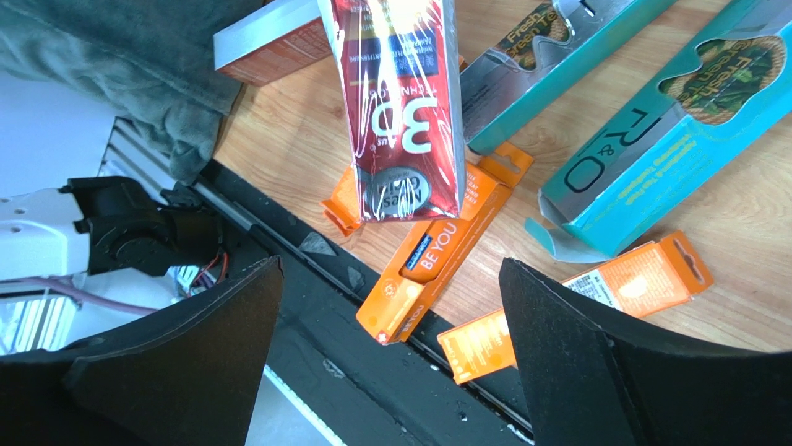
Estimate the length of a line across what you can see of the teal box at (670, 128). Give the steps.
True size ~ 6.5 cm
Edge pixels: (637, 93), (715, 174)
Size in the image = sqrt((715 - 637)**2 + (174 - 93)**2) = 112 px
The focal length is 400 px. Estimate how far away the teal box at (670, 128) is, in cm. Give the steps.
Distance = focal length * true size / size in the image = 400 * 6.5 / 112 = 23.2 cm
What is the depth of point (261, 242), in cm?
44.2
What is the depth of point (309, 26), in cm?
35.3
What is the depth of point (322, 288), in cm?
39.6
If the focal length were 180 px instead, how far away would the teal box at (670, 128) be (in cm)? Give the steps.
Distance = focal length * true size / size in the image = 180 * 6.5 / 112 = 10.4 cm
